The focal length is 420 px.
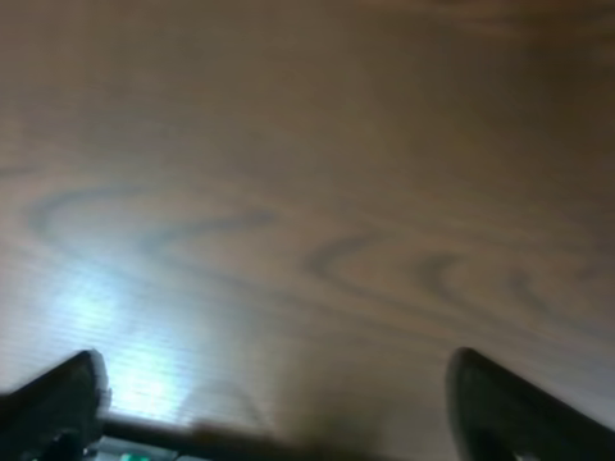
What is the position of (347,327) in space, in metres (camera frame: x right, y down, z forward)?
(0.033, 0.082, 0.359)

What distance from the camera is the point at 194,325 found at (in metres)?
0.345

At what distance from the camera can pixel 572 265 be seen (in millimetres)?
374

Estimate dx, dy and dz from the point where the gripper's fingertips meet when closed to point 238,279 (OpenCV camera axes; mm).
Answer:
(-49, 7, 251)

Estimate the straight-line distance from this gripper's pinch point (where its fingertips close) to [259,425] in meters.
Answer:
0.299

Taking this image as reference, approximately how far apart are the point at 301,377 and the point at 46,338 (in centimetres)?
22.0

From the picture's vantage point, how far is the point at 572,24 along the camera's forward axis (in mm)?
355

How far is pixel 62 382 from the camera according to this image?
7.6 cm

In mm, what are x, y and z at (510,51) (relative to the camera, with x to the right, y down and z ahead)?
(165, -146, 352)

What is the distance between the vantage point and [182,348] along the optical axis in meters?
0.346

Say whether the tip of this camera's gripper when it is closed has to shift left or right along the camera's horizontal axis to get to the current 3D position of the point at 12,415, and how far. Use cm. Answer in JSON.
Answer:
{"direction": "left", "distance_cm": 3.8}

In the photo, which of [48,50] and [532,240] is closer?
[48,50]

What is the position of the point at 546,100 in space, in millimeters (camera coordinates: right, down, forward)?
(196, -107, 359)

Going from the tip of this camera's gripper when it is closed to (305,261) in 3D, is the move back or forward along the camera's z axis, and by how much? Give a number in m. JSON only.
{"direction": "forward", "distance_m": 0.255}

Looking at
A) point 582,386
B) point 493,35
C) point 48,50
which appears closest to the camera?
point 48,50

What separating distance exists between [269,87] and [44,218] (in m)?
0.215

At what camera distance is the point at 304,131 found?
1.115 ft

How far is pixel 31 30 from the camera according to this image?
310 mm

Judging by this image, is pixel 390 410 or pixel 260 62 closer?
pixel 260 62

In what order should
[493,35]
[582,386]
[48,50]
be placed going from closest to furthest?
[48,50] → [493,35] → [582,386]

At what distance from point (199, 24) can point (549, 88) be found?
0.290 m

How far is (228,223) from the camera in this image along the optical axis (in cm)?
34.0

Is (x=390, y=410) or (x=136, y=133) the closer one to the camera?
(x=136, y=133)

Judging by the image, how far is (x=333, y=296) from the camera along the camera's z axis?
13.98 inches

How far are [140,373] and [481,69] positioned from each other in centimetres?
38.1

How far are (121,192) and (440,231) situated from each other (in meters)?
0.267
